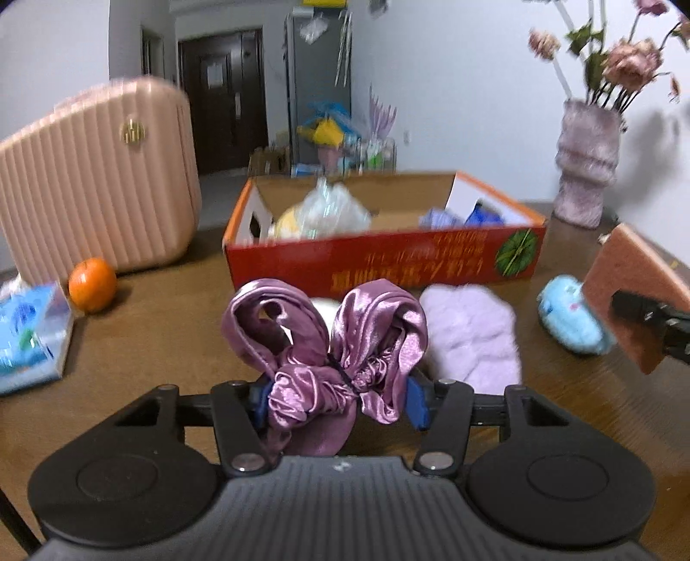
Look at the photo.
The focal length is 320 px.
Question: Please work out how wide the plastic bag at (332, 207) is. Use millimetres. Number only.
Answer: 57

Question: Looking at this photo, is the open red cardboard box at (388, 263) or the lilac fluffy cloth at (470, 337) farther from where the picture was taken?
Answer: open red cardboard box

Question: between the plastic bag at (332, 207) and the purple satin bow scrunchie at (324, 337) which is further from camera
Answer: plastic bag

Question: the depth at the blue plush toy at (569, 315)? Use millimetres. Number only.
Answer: 230

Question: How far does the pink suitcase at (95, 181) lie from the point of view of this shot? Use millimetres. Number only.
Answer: 282

